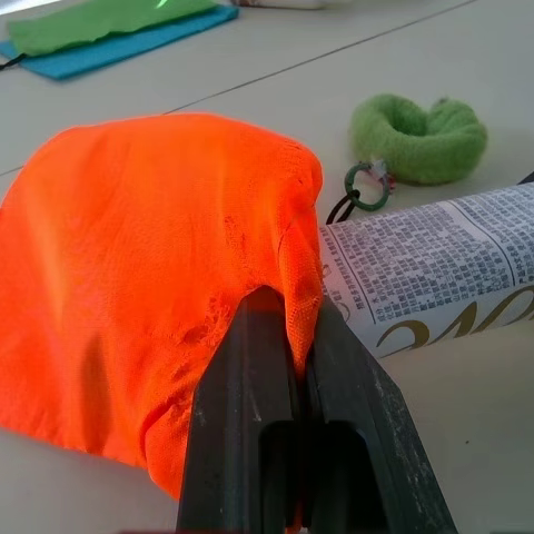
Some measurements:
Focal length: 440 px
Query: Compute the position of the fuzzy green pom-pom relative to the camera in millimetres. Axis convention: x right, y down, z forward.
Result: [90, -56, 200]
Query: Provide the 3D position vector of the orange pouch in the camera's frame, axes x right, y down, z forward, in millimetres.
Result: [-49, 18, 130]
